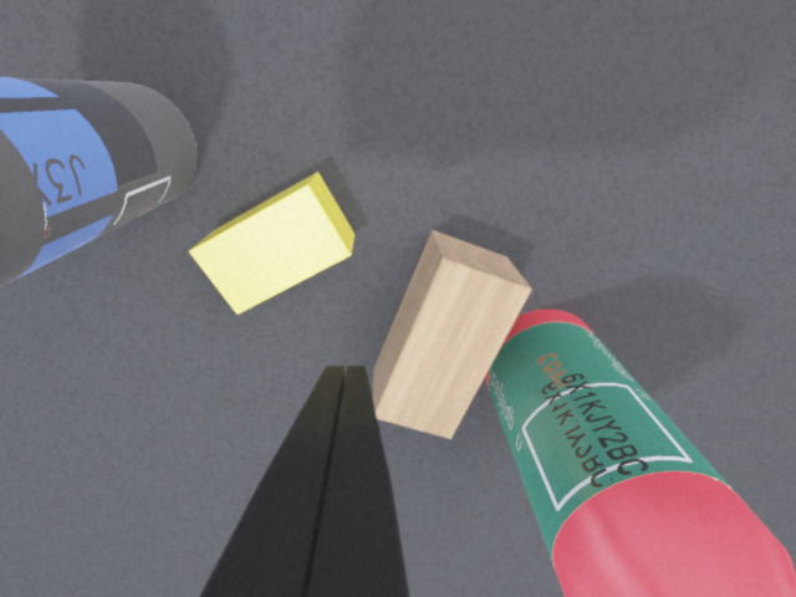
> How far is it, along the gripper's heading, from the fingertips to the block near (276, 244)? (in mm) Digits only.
101
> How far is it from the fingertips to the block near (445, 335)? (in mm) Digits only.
106
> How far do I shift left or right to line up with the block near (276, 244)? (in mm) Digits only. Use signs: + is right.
-39
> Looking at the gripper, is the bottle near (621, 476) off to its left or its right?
right
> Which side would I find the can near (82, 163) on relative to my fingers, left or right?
left
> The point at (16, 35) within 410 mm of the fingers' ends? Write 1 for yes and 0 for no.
1
